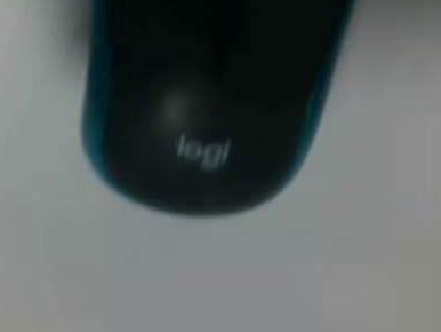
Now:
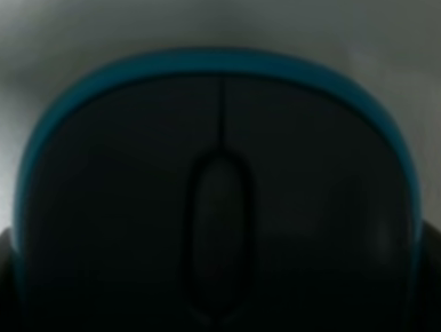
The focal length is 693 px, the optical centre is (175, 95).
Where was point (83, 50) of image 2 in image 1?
out of view
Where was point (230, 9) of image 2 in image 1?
out of view
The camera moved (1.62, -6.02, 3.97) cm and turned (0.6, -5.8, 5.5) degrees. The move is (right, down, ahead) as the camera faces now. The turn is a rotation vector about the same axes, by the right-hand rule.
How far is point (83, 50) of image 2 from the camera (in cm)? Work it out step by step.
In image 1: out of view, so can't triangulate
Estimated depth ~ 11.4 cm
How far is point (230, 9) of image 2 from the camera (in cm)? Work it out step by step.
In image 1: out of view, so can't triangulate
Estimated depth ~ 11.0 cm
